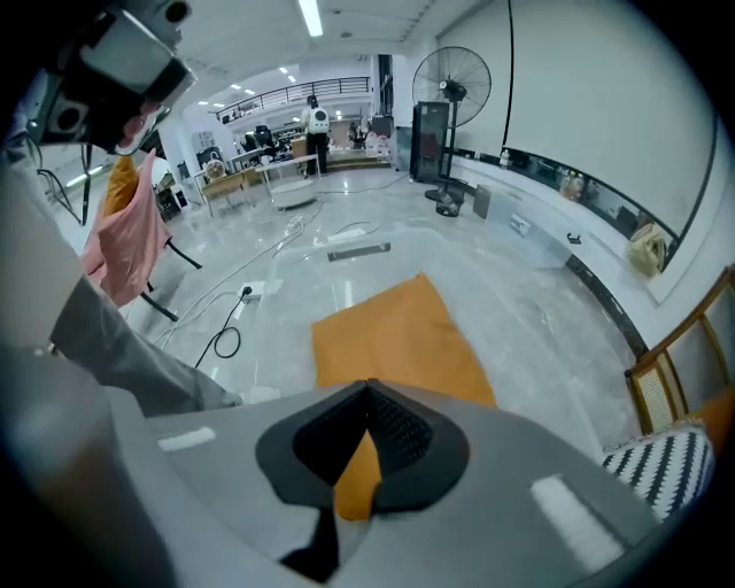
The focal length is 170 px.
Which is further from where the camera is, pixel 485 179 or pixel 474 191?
pixel 474 191

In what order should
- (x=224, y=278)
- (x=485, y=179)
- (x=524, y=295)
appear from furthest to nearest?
(x=485, y=179), (x=224, y=278), (x=524, y=295)

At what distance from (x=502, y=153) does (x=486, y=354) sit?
7.022 ft

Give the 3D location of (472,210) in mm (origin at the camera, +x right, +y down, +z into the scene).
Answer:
(954, -754, 1350)

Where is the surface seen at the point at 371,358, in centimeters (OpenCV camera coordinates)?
(0.9, 13.2, 34.0)

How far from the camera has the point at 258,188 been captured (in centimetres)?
275.3

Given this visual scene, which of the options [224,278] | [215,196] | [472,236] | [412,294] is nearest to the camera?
[412,294]

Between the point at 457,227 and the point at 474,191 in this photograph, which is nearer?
the point at 457,227

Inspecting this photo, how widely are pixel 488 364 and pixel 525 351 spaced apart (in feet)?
0.262

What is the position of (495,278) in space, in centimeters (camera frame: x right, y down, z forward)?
(61.8, -7.4, 72.7)

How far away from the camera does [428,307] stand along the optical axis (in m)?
0.402

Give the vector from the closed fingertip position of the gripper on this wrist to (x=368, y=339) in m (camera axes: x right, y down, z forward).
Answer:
(0.009, 0.048, 0.272)

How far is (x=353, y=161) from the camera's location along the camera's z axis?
3.106 metres

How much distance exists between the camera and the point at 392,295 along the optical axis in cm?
46.1

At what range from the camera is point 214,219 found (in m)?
1.770

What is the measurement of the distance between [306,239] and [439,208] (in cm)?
106.2

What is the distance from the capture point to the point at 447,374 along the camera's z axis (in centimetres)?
29.1

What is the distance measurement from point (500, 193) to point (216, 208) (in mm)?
3801

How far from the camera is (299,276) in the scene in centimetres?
67.9

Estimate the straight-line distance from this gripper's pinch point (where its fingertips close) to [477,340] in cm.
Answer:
32.1

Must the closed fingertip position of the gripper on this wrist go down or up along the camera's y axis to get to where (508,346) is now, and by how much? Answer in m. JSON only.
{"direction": "down", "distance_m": 0.042}

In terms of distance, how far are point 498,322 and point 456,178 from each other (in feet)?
7.868

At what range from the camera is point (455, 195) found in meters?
1.438

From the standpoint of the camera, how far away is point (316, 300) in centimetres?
67.0

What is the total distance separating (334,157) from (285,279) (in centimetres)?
399.0

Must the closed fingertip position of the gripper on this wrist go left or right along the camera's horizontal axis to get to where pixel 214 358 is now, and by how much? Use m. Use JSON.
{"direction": "left", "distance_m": 0.560}

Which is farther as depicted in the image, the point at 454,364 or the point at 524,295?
the point at 524,295
